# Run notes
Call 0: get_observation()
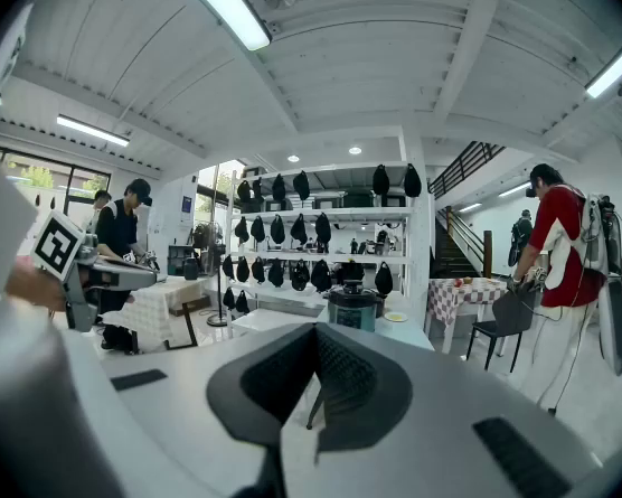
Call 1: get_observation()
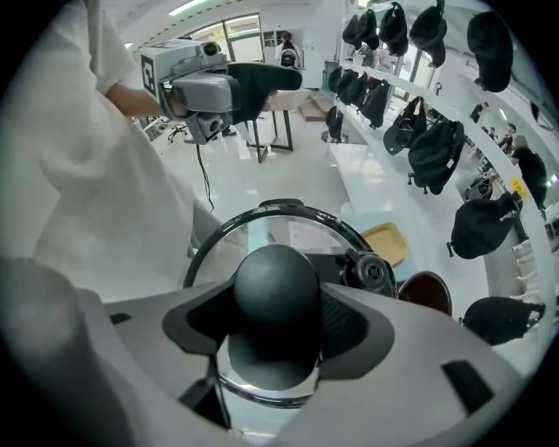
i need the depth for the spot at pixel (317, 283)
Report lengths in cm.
10 centimeters
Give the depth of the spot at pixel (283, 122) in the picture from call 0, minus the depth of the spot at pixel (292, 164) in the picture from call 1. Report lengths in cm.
43 centimeters
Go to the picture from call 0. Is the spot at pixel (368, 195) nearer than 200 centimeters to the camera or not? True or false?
true
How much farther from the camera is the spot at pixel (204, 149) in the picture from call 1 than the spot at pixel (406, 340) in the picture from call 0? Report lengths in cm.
116 centimeters
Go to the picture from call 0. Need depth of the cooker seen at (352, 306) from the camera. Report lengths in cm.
74 centimeters
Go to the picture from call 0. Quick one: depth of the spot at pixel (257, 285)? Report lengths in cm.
173 centimeters
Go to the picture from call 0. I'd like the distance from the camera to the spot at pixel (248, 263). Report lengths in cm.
176 centimeters
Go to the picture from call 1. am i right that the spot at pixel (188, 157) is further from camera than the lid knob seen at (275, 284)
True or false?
true
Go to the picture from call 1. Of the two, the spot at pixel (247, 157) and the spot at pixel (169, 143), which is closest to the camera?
the spot at pixel (247, 157)
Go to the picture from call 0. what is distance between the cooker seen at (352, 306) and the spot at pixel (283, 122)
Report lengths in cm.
232 centimeters
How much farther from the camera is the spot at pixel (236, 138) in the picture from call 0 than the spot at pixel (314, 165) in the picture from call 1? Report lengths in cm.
98 centimeters
